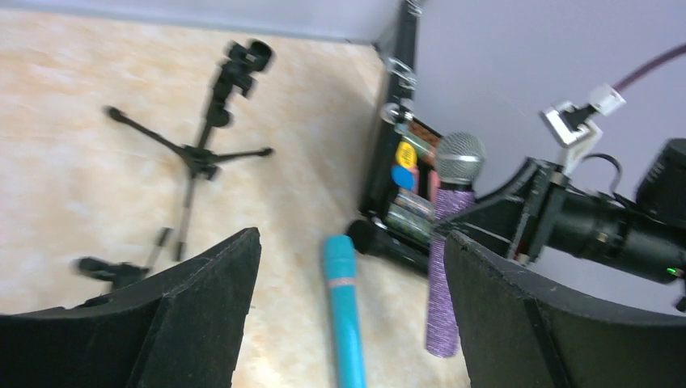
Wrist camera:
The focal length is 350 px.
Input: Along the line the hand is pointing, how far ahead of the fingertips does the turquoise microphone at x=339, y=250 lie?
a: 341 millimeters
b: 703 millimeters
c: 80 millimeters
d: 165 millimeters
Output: d
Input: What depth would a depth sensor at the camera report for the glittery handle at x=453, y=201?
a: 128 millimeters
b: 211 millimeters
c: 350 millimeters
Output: c
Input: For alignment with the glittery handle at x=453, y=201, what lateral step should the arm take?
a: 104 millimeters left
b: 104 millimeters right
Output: b
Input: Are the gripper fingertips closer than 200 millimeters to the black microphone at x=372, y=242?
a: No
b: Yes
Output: a
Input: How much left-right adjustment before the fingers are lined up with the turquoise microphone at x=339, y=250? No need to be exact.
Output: 13 millimeters left
